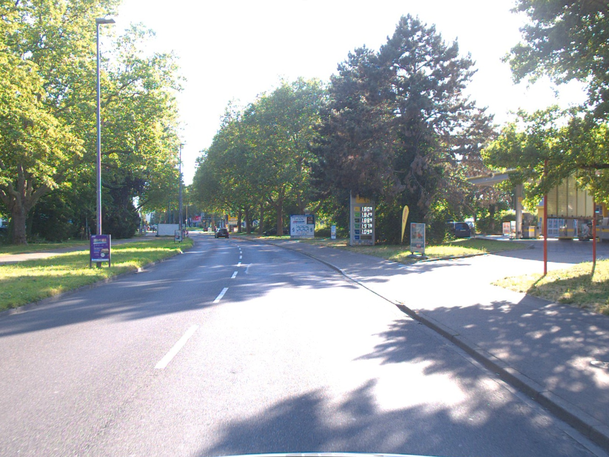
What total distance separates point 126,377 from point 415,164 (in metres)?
30.4

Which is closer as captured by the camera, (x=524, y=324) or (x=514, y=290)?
(x=524, y=324)

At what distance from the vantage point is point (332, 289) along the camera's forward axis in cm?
1579

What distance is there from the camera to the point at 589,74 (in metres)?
12.9

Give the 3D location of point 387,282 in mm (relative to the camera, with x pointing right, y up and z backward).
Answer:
(2436, -1501, -18081)

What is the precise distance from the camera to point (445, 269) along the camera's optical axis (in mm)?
22354

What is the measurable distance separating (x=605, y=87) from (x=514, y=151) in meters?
3.15

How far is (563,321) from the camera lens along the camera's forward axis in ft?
30.7

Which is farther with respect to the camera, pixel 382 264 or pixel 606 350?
pixel 382 264

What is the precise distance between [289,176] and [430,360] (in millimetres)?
65350

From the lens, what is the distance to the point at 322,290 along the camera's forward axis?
50.7 feet

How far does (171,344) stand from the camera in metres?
7.98

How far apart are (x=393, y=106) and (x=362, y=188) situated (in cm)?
580

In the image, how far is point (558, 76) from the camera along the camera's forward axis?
18.0m

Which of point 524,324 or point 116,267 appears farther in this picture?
point 116,267

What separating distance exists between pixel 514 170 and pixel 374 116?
21020mm

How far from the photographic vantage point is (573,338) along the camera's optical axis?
8.15m

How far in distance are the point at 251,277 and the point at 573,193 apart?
34.2 feet

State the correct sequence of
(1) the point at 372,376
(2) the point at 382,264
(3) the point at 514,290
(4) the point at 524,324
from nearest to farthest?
(1) the point at 372,376, (4) the point at 524,324, (3) the point at 514,290, (2) the point at 382,264

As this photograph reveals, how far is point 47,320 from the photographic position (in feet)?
34.8

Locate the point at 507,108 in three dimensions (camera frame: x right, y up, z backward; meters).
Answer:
(6.17, 3.46, -18.62)

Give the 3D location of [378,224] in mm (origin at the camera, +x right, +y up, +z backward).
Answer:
(5329, 300, -44575)

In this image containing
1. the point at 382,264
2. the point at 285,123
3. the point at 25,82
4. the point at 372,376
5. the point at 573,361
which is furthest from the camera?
the point at 285,123
